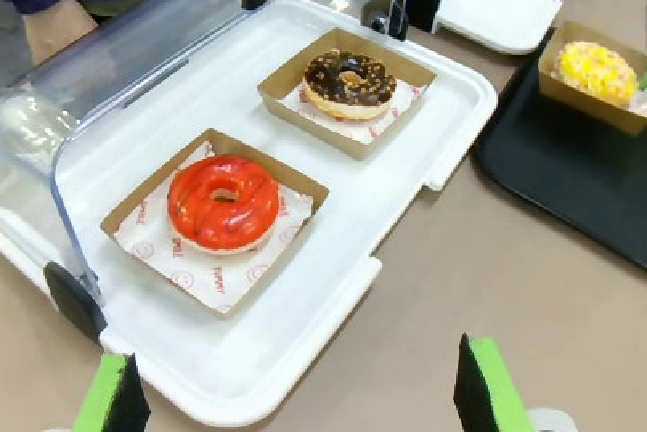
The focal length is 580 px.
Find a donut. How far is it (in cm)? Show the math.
Location: (225, 198)
Endpoints: (167, 205), (278, 205)
Size in pixels = 278 - 167 = 111 px
True size ≈ 8.8 cm
Distance from the camera = focal length · true size / size in pixels = 580 · 8.8 / 111 = 46.0 cm
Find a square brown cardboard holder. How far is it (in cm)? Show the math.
Location: (278, 85)
Endpoints: (291, 59), (407, 121)
Size in pixels = √((407 - 291)² + (121 - 59)²) = 132 px
True size ≈ 13.5 cm
Distance from the camera = focal length · true size / size in pixels = 580 · 13.5 / 132 = 59.3 cm
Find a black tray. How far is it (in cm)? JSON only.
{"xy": [625, 190], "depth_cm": 52.7}
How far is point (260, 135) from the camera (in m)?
0.559
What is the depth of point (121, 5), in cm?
72.2
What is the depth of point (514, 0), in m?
0.747
